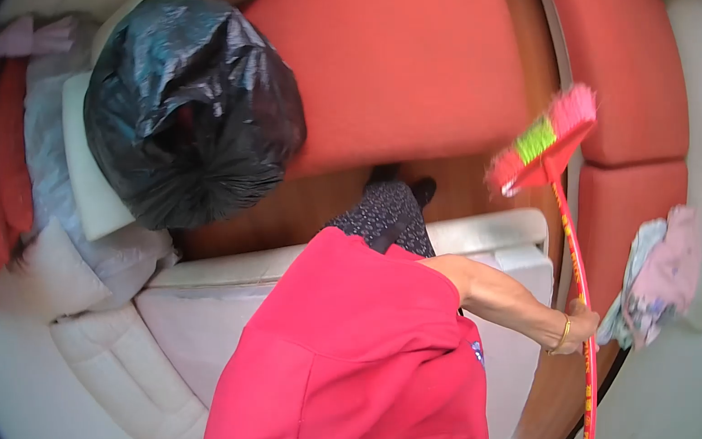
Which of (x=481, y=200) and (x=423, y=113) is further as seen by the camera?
(x=481, y=200)

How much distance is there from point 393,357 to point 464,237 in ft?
2.703

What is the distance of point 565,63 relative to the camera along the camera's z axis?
67.2cm

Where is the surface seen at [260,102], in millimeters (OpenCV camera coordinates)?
(-197, -247, 544)

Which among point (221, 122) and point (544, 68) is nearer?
point (221, 122)

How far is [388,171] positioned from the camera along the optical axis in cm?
119.0

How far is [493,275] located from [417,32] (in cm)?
61.1

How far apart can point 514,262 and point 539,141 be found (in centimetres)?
38.0

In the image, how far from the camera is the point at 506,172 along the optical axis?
631 mm

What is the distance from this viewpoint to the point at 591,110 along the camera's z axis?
40.2 cm

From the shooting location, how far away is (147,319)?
114.4cm

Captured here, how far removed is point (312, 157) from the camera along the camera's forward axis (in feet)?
2.654

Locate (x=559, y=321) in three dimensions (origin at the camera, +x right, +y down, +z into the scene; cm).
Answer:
(27.3, 13.8, 28.0)

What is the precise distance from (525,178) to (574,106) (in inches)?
8.64

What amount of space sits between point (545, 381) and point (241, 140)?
1.974 m

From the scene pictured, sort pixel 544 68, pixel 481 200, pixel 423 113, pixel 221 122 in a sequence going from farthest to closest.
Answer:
pixel 481 200 > pixel 544 68 > pixel 423 113 > pixel 221 122

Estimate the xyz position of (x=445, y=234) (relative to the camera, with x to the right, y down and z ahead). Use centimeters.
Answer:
(32.8, 5.3, 93.9)

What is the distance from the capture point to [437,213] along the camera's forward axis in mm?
1236

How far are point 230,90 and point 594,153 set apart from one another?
3.482 ft

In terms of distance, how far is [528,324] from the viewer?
0.954 ft

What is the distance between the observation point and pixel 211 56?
473 mm

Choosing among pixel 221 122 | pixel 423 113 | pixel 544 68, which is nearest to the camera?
pixel 221 122
